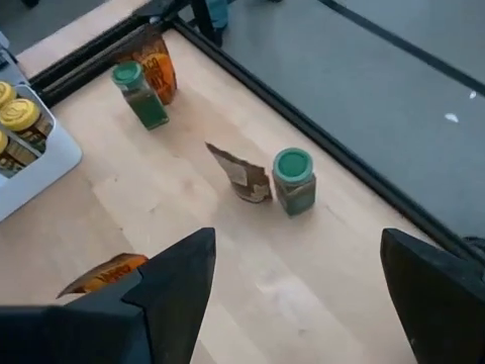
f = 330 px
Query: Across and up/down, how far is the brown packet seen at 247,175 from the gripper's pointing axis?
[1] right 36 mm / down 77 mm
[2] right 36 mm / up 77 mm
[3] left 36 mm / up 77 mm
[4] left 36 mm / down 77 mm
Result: [4]
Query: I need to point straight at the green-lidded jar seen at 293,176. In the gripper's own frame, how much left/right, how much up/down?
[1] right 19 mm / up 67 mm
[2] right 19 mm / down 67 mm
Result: [2]
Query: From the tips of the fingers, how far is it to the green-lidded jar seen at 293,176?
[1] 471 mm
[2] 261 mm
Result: [2]
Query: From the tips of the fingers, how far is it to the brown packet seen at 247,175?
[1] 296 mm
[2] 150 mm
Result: [1]
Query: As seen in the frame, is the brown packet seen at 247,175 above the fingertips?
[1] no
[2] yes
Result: [2]
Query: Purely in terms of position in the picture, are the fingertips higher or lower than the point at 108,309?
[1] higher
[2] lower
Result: [1]
